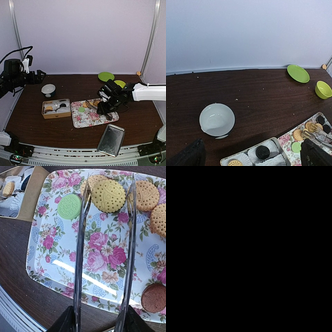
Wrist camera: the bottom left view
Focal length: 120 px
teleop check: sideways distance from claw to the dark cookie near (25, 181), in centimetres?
16 centimetres left

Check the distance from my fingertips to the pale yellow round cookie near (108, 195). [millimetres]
141 millimetres

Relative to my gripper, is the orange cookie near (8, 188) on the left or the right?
left

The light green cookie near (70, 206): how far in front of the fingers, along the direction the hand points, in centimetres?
13 centimetres

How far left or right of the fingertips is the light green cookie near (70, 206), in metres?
0.05 metres left

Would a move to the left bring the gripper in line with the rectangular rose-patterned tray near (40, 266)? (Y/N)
Y

